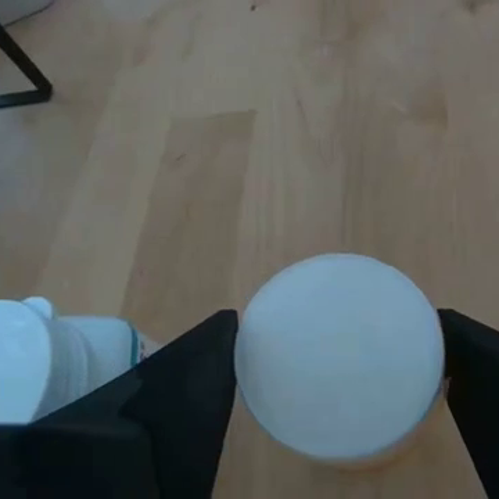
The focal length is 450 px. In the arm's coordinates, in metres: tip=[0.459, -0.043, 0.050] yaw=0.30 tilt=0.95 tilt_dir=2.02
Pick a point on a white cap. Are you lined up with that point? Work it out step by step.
White cap: at (265, 417)
Where the gripper would land if lowered straight down: (337, 331)
Offset right in the image ≈ -0.014 m
Offset up in the image ≈ -0.023 m
Image right, in the arm's axes = (cos(yaw), sin(yaw)) = (cos(0.30), sin(0.30)) = (0.955, 0.296)
Image up, in the arm's axes = (-sin(yaw), cos(yaw)) = (-0.296, 0.955)
Move = offset right × image right + offset up × image up = -0.014 × (0.955, 0.296) + (-0.023) × (-0.296, 0.955) = (-0.007, -0.026) m
Goal = tip + move = (0.459, -0.043) + (-0.007, -0.026) = (0.452, -0.069) m
Distance to move = √((-0.007)² + (-0.026)²) = 0.027 m
Lined up (within 0.02 m)? 0.027 ≥ 0.02, so no
